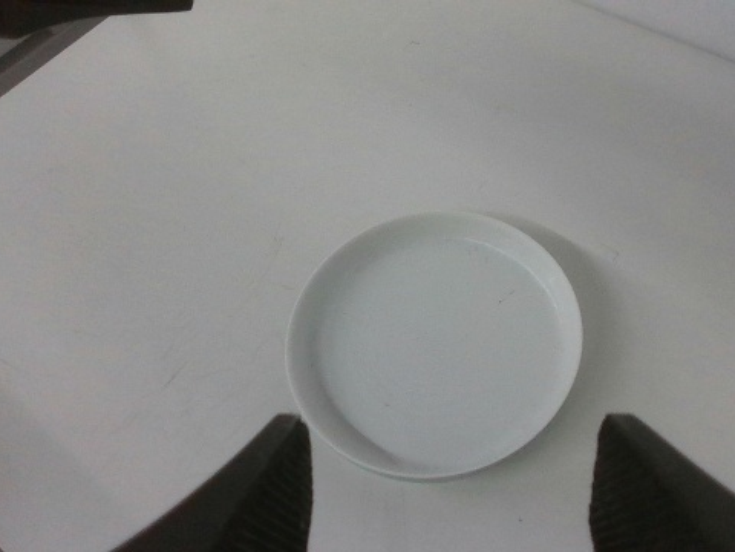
Planning a pinch grasp on the white bowl: how wide is it?
[a] 0.068 metres
[b] 0.041 metres
[c] 0.111 metres
[d] 0.183 metres
d
